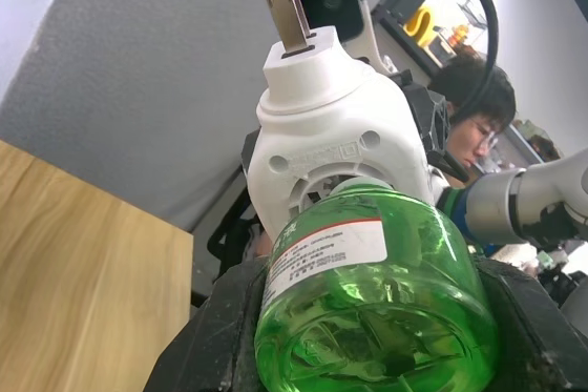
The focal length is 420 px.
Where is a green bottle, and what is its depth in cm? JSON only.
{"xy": [382, 272], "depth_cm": 6.5}
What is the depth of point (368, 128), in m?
0.106
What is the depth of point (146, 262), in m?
0.483
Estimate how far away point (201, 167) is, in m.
0.884
